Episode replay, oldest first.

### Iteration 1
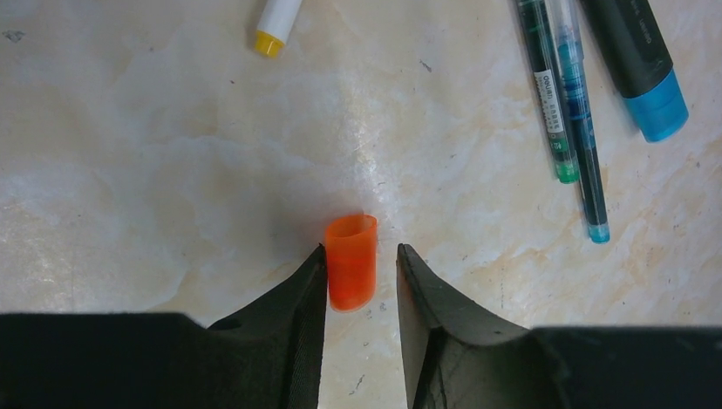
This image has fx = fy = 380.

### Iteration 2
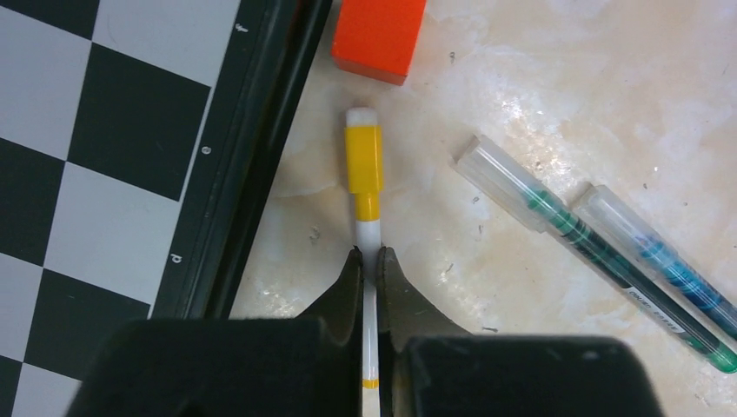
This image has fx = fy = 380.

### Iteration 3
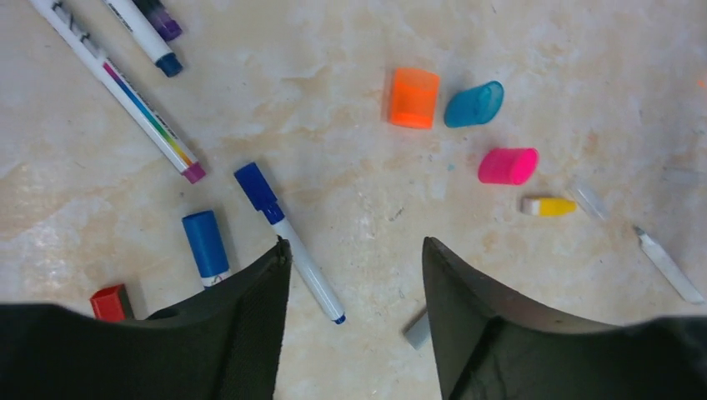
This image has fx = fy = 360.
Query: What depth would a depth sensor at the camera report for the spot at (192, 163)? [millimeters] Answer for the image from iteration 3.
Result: The spot at (192, 163) is at a depth of 173 millimetres.

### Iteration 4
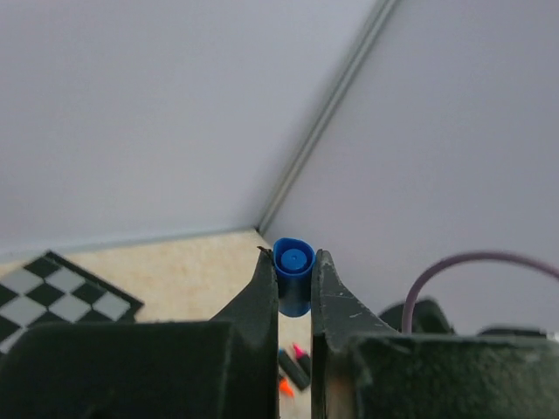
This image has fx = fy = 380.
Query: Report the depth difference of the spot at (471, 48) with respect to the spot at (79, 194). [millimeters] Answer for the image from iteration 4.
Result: Seen from the camera, the spot at (471, 48) lies further off than the spot at (79, 194) by about 109 millimetres.
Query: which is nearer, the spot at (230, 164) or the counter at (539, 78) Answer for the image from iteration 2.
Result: Of the spot at (230, 164) and the counter at (539, 78), the lower depth value goes to the spot at (230, 164).
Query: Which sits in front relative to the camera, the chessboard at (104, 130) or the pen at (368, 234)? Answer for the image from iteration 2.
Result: Out of the chessboard at (104, 130) and the pen at (368, 234), closest to the camera is the chessboard.
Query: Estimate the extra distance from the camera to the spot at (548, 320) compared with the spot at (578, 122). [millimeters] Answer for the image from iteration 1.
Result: Along the optical axis, the spot at (548, 320) lies beyond the spot at (578, 122) by 41 millimetres.
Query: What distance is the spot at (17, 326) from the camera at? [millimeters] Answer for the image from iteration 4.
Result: The spot at (17, 326) has a depth from the camera of 444 millimetres.
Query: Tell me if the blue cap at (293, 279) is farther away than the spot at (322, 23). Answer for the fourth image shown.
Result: No.
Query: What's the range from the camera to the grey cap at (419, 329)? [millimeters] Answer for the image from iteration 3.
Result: The z-distance from the camera to the grey cap at (419, 329) is 230 millimetres.
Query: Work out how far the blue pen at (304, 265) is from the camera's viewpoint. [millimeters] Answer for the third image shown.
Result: The distance between the lens and the blue pen at (304, 265) is 202 millimetres.
